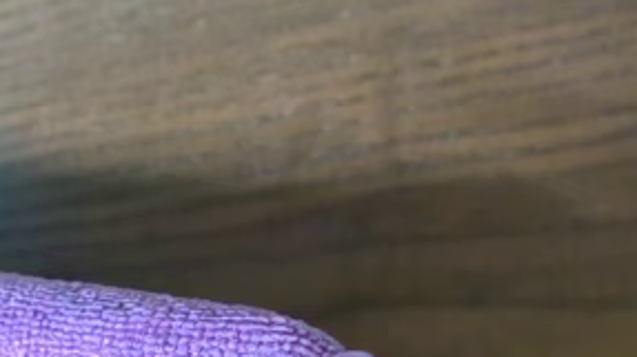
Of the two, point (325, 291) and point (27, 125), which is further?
point (27, 125)

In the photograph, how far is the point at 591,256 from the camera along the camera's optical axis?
145mm

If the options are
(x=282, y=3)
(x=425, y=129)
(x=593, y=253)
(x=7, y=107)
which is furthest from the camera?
(x=7, y=107)

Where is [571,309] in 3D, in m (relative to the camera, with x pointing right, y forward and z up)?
(0.050, 0.142, -0.026)

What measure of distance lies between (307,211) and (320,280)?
0.017 metres

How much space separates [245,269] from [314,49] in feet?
0.190

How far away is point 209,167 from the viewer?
18.2cm

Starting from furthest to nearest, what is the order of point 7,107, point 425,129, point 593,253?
1. point 7,107
2. point 425,129
3. point 593,253

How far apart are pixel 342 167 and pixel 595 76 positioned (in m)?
0.059

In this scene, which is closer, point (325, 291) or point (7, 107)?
point (325, 291)

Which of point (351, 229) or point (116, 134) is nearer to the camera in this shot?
point (351, 229)

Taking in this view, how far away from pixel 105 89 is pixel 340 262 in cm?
8.8

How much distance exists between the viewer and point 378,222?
16.2 centimetres

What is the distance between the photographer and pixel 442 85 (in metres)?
0.168

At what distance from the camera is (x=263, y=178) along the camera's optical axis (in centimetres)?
17.6

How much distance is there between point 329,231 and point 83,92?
8.8 centimetres

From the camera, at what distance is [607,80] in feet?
0.511

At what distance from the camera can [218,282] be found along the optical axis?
0.171 metres

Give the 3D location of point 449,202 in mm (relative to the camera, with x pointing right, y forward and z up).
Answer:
(29, 158, -6)

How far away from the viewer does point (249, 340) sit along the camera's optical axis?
0.116m

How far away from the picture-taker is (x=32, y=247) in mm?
193

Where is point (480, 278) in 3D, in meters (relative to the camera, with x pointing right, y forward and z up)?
(0.034, 0.151, -0.021)

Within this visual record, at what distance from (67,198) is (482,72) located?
0.370ft
